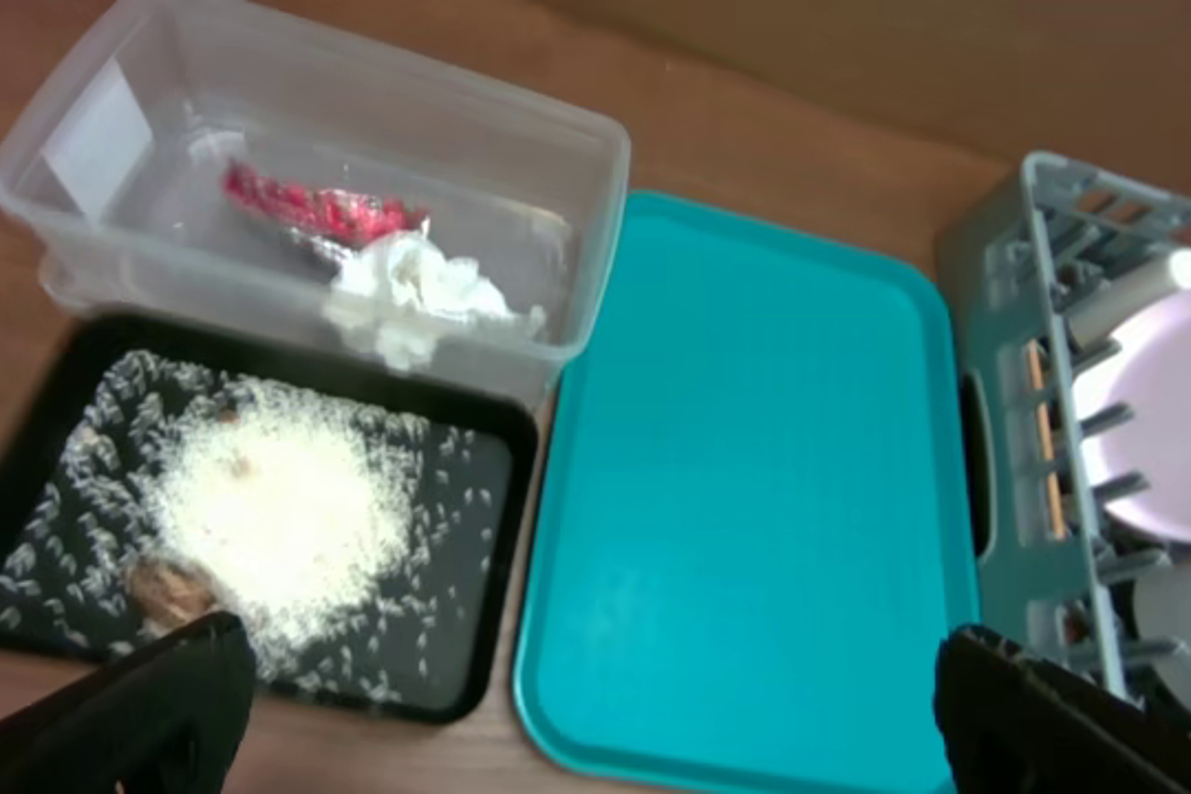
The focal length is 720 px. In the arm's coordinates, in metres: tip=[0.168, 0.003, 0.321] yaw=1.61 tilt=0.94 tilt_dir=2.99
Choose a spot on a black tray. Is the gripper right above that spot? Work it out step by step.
Black tray: pixel (475, 565)
Going straight down, the gripper lands at: (438, 723)
Offset right in the picture ≈ 0.012 m
Offset up in the picture ≈ 0.087 m
Picture right, in the arm's axes = (cos(yaw), sin(yaw)) = (cos(1.61), sin(1.61)) = (-0.039, 0.999)
Picture up, in the arm's axes = (-sin(yaw), cos(yaw)) = (-0.999, -0.039)
Move = offset right × picture right + offset up × picture up = 0.012 × (-0.039, 0.999) + 0.087 × (-0.999, -0.039) = (-0.087, 0.009) m
Goal = tip + move = (0.168, 0.003) + (-0.087, 0.009) = (0.081, 0.012) m
Distance to move = √((-0.087)² + 0.009²) = 0.087 m
Lined up (within 0.02 m)? 0.087 ≥ 0.02, so no
